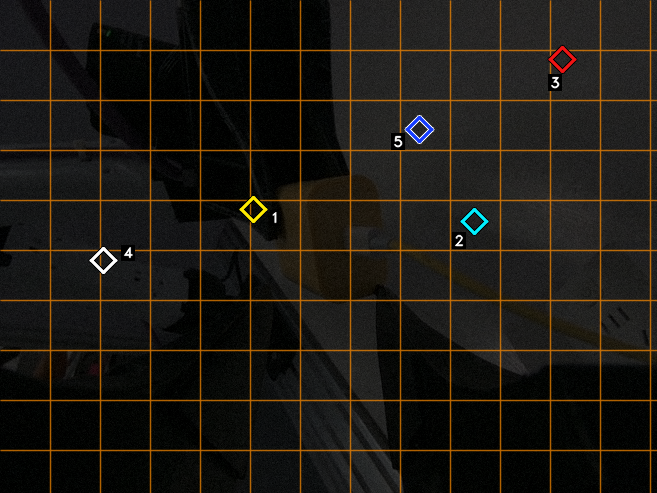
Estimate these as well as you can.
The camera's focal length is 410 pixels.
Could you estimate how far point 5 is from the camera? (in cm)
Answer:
46.2 centimetres
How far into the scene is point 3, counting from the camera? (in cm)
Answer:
34.3 centimetres
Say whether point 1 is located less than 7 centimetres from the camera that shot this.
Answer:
No
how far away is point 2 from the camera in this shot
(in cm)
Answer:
37.3 centimetres
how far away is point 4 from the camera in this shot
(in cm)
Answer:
44.3 centimetres
